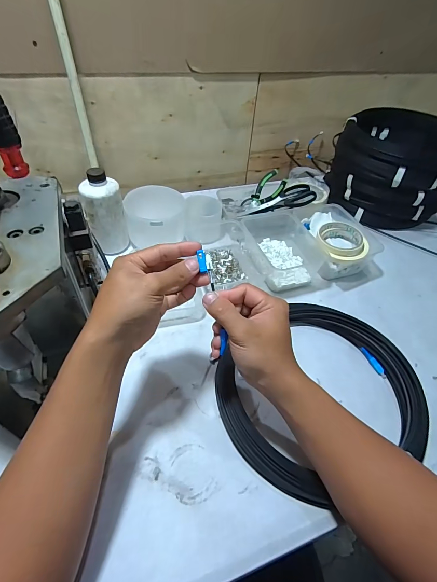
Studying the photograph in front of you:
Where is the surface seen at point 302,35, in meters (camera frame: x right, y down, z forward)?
(0.208, -0.629, 0.744)

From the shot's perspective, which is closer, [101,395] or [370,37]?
[101,395]

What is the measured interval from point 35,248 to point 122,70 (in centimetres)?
60.6

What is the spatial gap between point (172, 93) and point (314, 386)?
75.9cm

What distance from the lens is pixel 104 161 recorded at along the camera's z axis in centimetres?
81.3

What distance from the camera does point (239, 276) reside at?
60.4cm

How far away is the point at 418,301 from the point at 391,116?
504 mm

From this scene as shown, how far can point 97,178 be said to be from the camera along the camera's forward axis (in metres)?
0.533

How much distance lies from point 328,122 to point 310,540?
1037mm

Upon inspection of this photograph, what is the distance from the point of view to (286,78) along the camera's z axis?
806mm

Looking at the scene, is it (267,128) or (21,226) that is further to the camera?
(267,128)

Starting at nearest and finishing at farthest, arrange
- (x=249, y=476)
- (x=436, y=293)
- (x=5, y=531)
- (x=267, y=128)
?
(x=5, y=531) < (x=249, y=476) < (x=436, y=293) < (x=267, y=128)

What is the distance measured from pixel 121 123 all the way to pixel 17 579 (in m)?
0.823

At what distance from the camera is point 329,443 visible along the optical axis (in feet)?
0.973

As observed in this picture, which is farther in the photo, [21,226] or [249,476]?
[249,476]

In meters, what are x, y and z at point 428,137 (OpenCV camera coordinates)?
(0.494, -0.361, 0.710)

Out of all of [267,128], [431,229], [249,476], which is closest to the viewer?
[249,476]

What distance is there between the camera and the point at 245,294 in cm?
33.3

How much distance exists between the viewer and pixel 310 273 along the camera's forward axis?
2.018 feet

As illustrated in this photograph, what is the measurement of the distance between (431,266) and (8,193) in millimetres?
772

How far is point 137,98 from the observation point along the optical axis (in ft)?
2.380

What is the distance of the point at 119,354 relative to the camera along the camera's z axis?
11.55 inches

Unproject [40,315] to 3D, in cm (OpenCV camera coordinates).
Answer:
(-22.6, 3.1, 38.4)
